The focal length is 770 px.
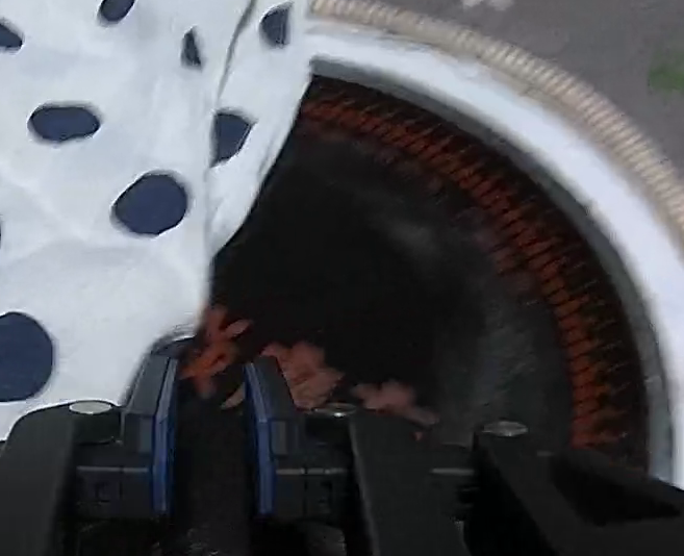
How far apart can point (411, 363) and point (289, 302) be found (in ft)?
0.117

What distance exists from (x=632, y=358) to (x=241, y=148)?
12.6 cm

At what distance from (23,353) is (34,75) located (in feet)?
0.376

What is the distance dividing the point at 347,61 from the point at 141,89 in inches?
2.95

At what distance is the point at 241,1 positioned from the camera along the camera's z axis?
25.3 centimetres

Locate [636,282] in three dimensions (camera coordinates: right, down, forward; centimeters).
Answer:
(8.6, 0.3, 21.4)

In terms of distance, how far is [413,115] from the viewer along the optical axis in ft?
0.818

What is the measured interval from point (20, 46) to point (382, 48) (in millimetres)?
128

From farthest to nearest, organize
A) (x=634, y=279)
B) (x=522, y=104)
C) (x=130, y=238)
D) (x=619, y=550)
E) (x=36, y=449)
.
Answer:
(x=522, y=104) > (x=634, y=279) > (x=130, y=238) > (x=36, y=449) > (x=619, y=550)

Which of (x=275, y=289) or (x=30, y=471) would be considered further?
(x=275, y=289)

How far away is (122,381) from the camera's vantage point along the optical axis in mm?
159

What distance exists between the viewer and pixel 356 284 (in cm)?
20.8

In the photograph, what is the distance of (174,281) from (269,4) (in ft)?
0.410

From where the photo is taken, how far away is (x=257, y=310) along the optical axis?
200mm

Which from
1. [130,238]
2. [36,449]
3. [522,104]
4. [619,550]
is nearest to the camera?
[619,550]

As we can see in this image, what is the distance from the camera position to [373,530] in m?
0.072

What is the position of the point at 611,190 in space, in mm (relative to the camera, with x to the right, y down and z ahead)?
(86, -26, 235)

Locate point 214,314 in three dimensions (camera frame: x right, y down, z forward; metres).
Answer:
(-0.032, 0.010, 0.197)

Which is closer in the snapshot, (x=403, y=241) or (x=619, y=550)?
(x=619, y=550)

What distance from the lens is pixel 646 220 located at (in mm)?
228

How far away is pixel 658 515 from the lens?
0.248ft

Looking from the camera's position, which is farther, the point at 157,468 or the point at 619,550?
the point at 157,468

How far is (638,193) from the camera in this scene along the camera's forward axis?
0.235 metres
